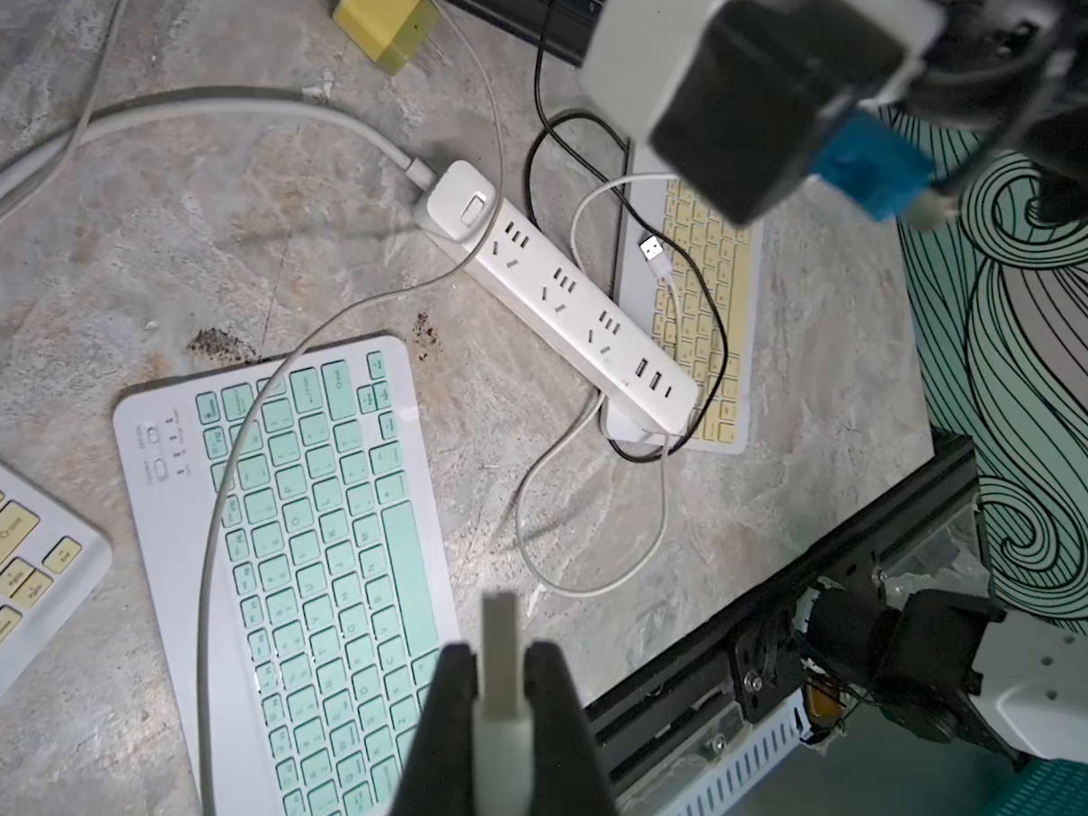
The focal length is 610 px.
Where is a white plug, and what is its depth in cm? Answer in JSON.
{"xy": [524, 269], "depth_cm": 36.2}
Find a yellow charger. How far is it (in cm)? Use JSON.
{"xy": [387, 14], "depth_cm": 32.8}
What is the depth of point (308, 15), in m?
0.335
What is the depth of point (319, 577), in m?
0.323
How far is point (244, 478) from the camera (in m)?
0.308
